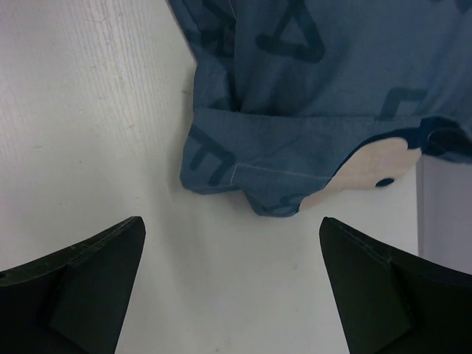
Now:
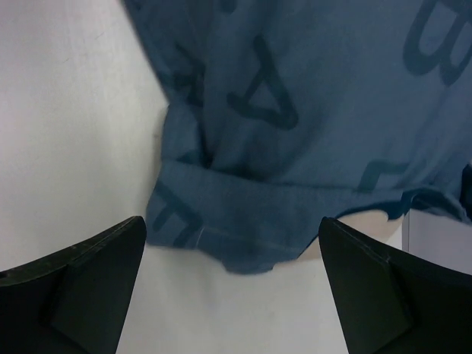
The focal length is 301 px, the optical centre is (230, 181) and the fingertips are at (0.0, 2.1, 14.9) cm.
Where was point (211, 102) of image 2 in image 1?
[241, 47]
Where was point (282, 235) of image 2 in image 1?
[310, 164]
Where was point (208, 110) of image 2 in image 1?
[238, 55]
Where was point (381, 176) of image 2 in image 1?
[401, 103]
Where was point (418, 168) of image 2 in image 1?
[435, 95]
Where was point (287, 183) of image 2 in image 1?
[314, 115]
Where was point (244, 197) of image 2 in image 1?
[274, 132]
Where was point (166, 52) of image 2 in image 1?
[193, 9]
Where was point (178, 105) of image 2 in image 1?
[208, 58]
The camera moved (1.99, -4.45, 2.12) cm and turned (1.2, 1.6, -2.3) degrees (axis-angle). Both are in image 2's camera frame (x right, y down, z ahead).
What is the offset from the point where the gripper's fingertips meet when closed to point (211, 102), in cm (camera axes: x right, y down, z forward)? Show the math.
Same point in image 1: (241, 47)
Lens distortion: small
Without the rotation = (241, 47) rotated by (-1.2, -1.6, 2.3) degrees = (238, 55)
Disparity in y = 55 − 102 = -47 px
Pixels from centre = 55 − 181 = -126 px
Depth = (focal length × move down − pixels from centre × move ahead) ÷ disparity = (301 × (-4.45) − (-126) × 2.12) ÷ (-47) = (-1339.45 − (-267.12)) ÷ (-47) = -1072.33 ÷ (-47) = 22.8 cm
Right of the camera = (x − centre x) × depth ÷ focal length = (211 − 230) × 22.8 ÷ 301 = -1.4 cm
Down from the camera = (y − centre y) × depth ÷ focal length = (102 − 181) × 22.8 ÷ 301 = -6.0 cm
Offset = (right, down, depth) − fingertips = (-1.4, -6.0, 22.8) − (0.0, 2.1, 14.9) = (-1.4, -8.1, 7.9) cm
Between the fingers? no
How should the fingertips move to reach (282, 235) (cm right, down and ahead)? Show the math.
Same point in image 1: (310, 164)
Lens distortion: small
Without the rotation = (310, 164) rotated by (-1.2, -1.6, 2.3) degrees = (301, 173)
Disparity in y = 173 − 235 = -62 px
Pixels from centre = 173 − 181 = -8 px
Depth = (focal length × move down − pixels from centre × move ahead) ÷ disparity = (301 × (-4.45) − (-8) × 2.12) ÷ (-62) = (-1339.45 − (-16.96)) ÷ (-62) = -1322.49 ÷ (-62) = 21.3 cm
Right of the camera = (x − centre x) × depth ÷ focal length = (282 − 230) × 21.3 ÷ 301 = 3.7 cm
Down from the camera = (y − centre y) × depth ÷ focal length = (235 − 181) × 21.3 ÷ 301 = 3.8 cm
Offset = (right, down, depth) − fingertips = (3.7, 3.8, 21.3) − (0.0, 2.1, 14.9) = (3.7, 1.7, 6.4) cm
Between the fingers? no
